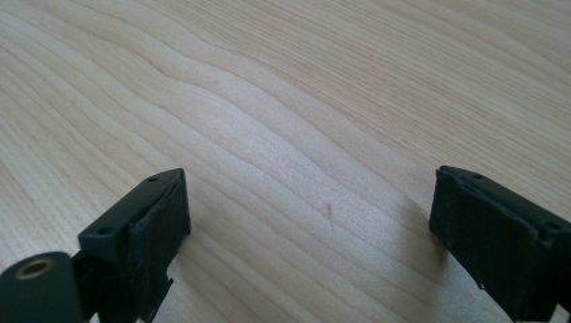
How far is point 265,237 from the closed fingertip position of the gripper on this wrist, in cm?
2.8

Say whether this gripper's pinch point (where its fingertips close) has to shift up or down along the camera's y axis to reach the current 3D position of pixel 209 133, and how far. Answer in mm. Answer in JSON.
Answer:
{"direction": "up", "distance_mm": 18}

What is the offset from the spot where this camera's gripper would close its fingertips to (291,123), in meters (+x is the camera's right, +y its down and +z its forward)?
(-0.006, -0.022, 0.008)

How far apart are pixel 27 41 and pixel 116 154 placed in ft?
0.294

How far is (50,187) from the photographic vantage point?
0.106 meters

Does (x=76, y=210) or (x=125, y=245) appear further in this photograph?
(x=76, y=210)

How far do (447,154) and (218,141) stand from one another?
9.0cm

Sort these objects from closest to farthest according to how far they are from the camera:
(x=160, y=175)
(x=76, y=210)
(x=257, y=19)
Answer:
(x=160, y=175), (x=76, y=210), (x=257, y=19)

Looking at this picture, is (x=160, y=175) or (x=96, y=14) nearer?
(x=160, y=175)

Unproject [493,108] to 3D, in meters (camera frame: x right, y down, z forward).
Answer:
(0.090, -0.023, 0.125)

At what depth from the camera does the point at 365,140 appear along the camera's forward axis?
4.60 inches

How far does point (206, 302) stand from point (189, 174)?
0.045 m

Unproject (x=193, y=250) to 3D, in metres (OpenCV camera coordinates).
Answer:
(-0.030, 0.029, 0.096)

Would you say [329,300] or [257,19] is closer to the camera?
[329,300]

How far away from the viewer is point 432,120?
0.399 ft

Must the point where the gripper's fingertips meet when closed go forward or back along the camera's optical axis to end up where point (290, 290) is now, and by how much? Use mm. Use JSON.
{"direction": "back", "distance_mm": 22}

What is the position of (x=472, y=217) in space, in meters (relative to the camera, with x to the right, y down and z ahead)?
(0.046, 0.014, 0.071)

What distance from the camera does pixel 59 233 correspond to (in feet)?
0.321

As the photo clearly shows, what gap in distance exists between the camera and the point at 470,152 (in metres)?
0.114

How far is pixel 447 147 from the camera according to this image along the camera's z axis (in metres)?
0.115

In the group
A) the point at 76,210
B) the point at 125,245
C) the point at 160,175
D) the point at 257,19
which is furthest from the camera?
the point at 257,19

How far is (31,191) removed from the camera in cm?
10.5

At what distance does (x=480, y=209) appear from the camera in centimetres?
6.8

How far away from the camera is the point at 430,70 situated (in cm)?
13.6

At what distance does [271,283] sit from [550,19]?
0.635 feet

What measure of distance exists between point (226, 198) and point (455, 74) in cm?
11.7

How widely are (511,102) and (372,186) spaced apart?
78 millimetres
